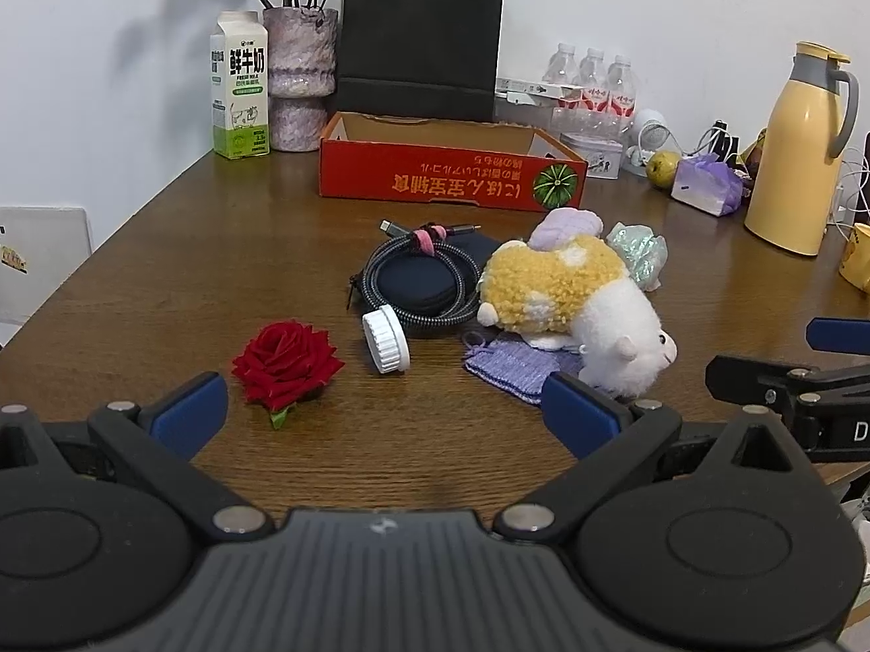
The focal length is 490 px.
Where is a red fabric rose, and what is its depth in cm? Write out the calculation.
Location: (290, 361)
Edges: (265, 327), (304, 396)
Size in the image = sqrt((304 - 265)^2 + (396 - 327)^2) = 79 px
Real size: about 4.2 cm
Depth = focal length * real size / size in the image = 490 * 4.2 / 79 = 26.1 cm
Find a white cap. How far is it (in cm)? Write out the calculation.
Location: (385, 337)
Edges: (376, 310), (396, 370)
Size in the image = sqrt((396 - 376)^2 + (370 - 310)^2) = 63 px
Real size: about 3.7 cm
Depth = focal length * real size / size in the image = 490 * 3.7 / 63 = 28.8 cm
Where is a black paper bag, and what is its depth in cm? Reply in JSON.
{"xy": [418, 36], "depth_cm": 71.3}
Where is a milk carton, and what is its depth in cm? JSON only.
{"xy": [239, 39], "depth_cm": 66.0}
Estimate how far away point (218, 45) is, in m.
0.67
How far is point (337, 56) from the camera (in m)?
0.76
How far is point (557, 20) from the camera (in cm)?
79.8
